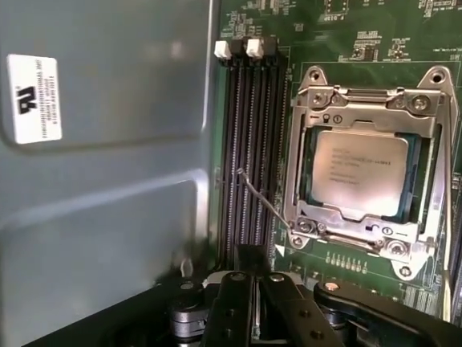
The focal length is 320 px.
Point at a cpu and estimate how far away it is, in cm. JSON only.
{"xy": [360, 172], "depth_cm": 15.5}
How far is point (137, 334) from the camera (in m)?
0.092
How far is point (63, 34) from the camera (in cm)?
11.7
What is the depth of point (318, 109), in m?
0.166
